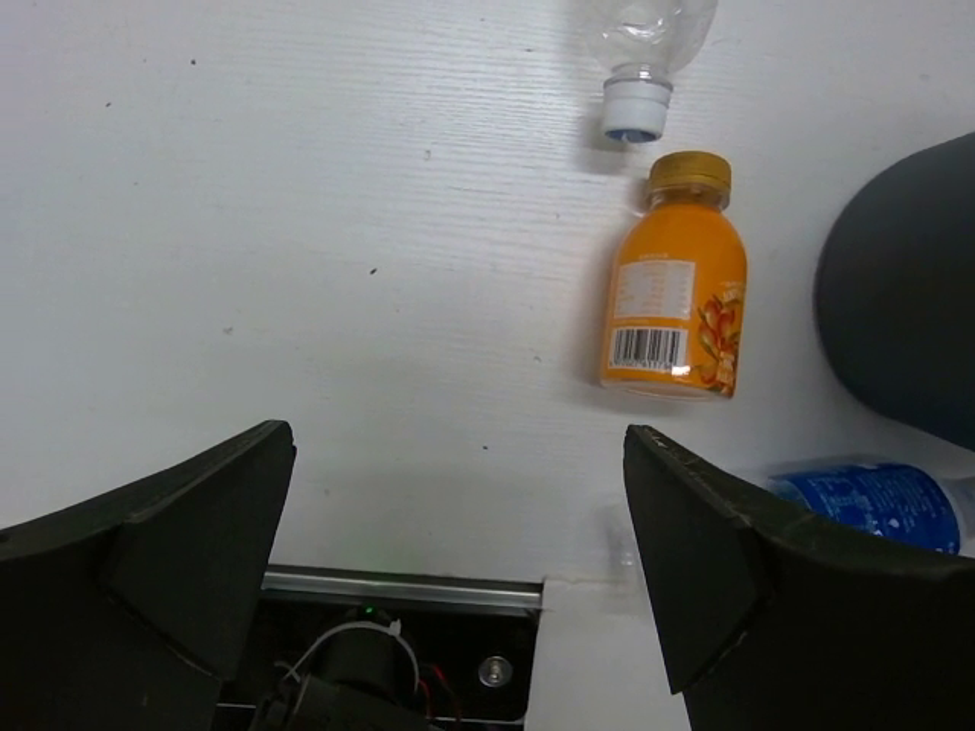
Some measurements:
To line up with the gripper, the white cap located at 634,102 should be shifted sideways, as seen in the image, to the left.
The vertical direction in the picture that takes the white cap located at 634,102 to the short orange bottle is down.
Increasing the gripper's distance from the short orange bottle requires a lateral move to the left.
